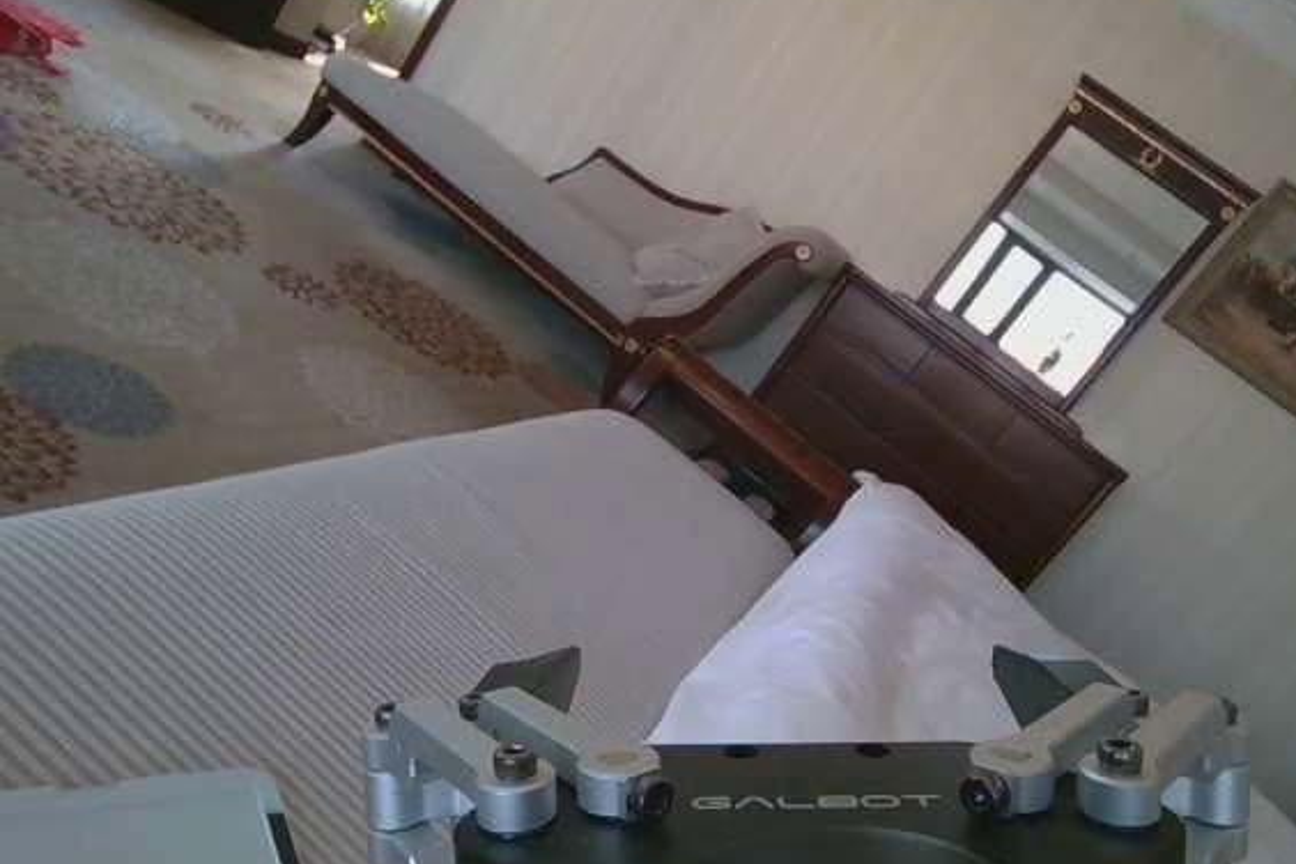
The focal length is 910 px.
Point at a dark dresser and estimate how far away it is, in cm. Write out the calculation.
Position in the image: (876, 382)
Opposite edges: (803, 329), (1075, 529)
Size in the image = √((1075 − 803)² + (529 − 329)²) = 338 px
Real size ≈ 112.4 cm
Depth = focal length × real size / size in the image = 910 × 112.4 / 338 = 302.6 cm
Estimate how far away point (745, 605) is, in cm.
125.4
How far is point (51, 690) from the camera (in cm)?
51.8
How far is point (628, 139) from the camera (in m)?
3.69
